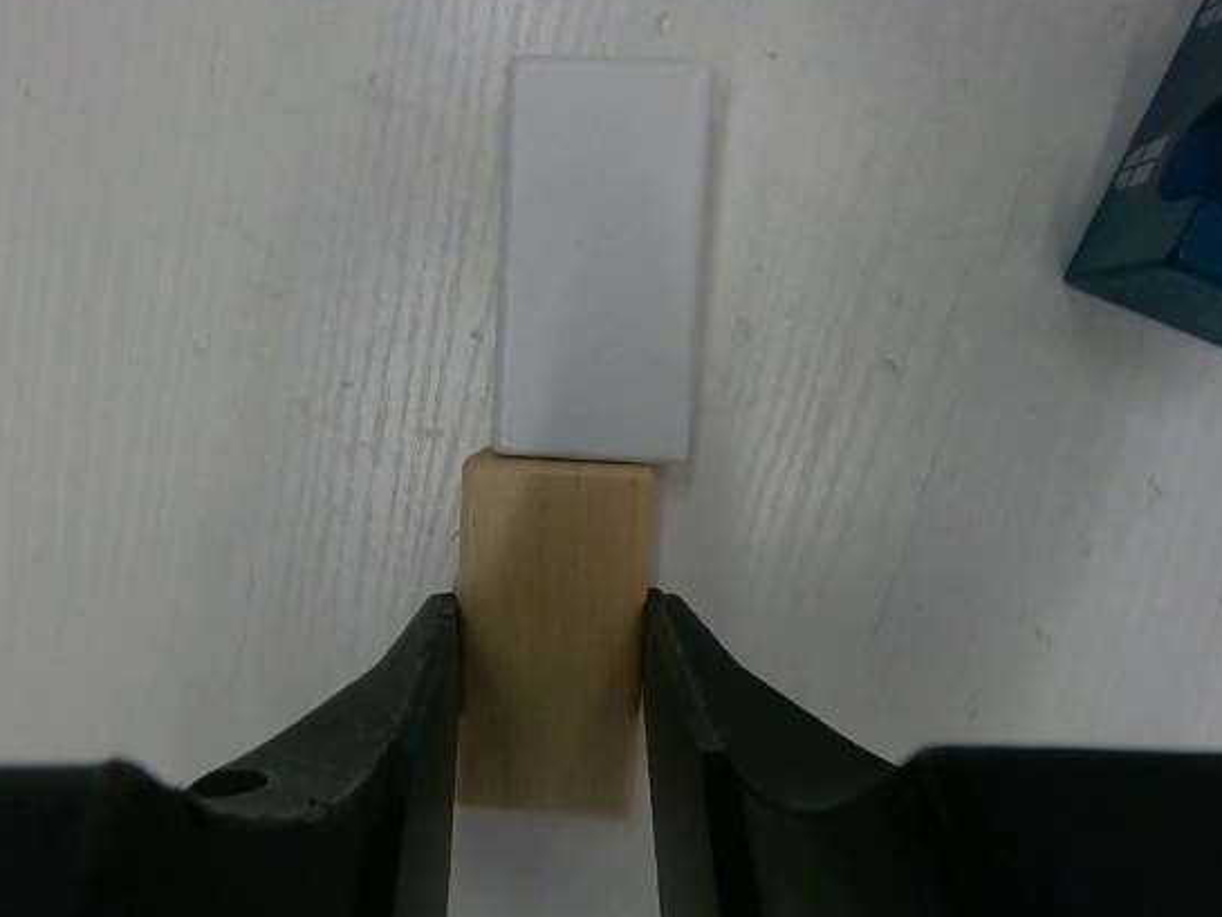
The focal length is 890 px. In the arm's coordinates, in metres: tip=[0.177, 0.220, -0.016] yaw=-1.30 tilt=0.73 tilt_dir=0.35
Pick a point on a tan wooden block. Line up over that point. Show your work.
Tan wooden block: pixel (557, 541)
Spot straight below the gripper: (561, 593)
Gap right in the picture: about 0.001 m
Gap up in the picture: about 0.011 m
Picture right, in the arm's axes = (cos(yaw), sin(yaw)) = (cos(-1.30), sin(-1.30)) = (0.267, -0.964)
Picture up, in the arm's axes = (-sin(yaw), cos(yaw)) = (0.964, 0.267)
Move = gap right * picture right + gap up * picture up = 0.001 * (0.267, -0.964) + 0.011 * (0.964, 0.267) = (0.011, 0.002) m
Goal = tip + move = (0.177, 0.220) + (0.011, 0.002) = (0.188, 0.222) m
Distance to move = sqrt(0.011^2 + 0.002^2) = 0.011 m
Already lined up (within 0.02 m)? 0.011 < 0.02, so yes
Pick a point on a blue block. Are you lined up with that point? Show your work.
Blue block: pixel (1202, 249)
Spot straight below the gripper: (561, 593)
Gap right in the picture: about 0.082 m
Gap up in the picture: about 0.053 m
Picture right, in the arm's axes = (cos(yaw), sin(yaw)) = (cos(-1.30), sin(-1.30)) = (0.267, -0.964)
Picture up, in the arm's axes = (-sin(yaw), cos(yaw)) = (0.964, 0.267)
Move = gap right * picture right + gap up * picture up = 0.082 * (0.267, -0.964) + 0.053 * (0.964, 0.267) = (0.073, -0.065) m
Goal = tip + move = (0.177, 0.220) + (0.073, -0.065) = (0.250, 0.155) m
Distance to move = sqrt(0.073^2 + (-0.065)^2) = 0.098 m
Lined up (within 0.02 m)? 0.098 >= 0.02, so no
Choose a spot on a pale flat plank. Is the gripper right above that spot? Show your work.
Pale flat plank: pixel (604, 261)
Spot straight below the gripper: (561, 593)
Gap right in the picture: about 0.007 m
Gap up in the picture: about 0.053 m
Picture right, in the arm's axes = (cos(yaw), sin(yaw)) = (cos(-1.30), sin(-1.30)) = (0.267, -0.964)
Picture up, in the arm's axes = (-sin(yaw), cos(yaw)) = (0.964, 0.267)
Move = gap right * picture right + gap up * picture up = 0.007 * (0.267, -0.964) + 0.053 * (0.964, 0.267) = (0.053, 0.007) m
Goal = tip + move = (0.177, 0.220) + (0.053, 0.007) = (0.230, 0.227) m
Distance to move = sqrt(0.053^2 + 0.007^2) = 0.053 m
Lined up (within 0.02 m)? 0.053 >= 0.02, so no
